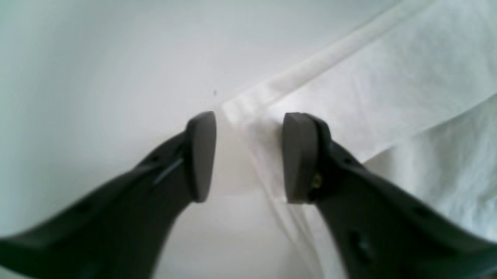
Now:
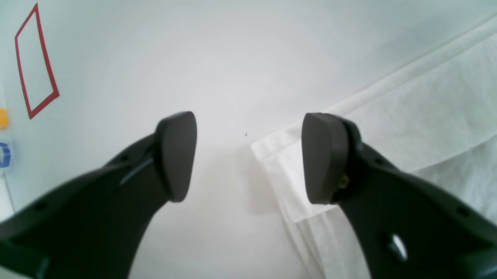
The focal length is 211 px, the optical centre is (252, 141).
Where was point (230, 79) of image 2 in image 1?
[190, 18]
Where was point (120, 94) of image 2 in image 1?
[46, 50]
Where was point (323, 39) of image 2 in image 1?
out of view
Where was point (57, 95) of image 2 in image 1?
out of view
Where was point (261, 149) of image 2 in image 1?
[236, 111]
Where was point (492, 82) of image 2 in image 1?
out of view
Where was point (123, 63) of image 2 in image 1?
[44, 6]
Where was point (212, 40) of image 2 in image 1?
out of view
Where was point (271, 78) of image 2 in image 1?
[245, 14]
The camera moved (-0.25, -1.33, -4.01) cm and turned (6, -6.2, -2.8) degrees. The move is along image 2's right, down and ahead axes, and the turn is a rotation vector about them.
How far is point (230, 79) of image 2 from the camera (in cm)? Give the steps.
In image 1: (190, 18)
Lens distortion: small
With the camera's turn undone = (190, 18) rotated by (-6, 6.2, 2.8) degrees = (222, 46)
Disparity in y = 46 - 79 = -33 px
Pixels from centre = 46 - 141 = -95 px
Depth = (focal length · move down - pixels from centre · move ahead) / disparity = (211 · (-1.33) - (-95) · (-4.01)) / (-33) = (-280.63 - 380.95) / (-33) = -661.58 / (-33) = 20.0 cm
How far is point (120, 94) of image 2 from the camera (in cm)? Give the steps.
In image 1: (46, 50)
Lens distortion: too large to triangulate
Depth ≈ 25.7 cm
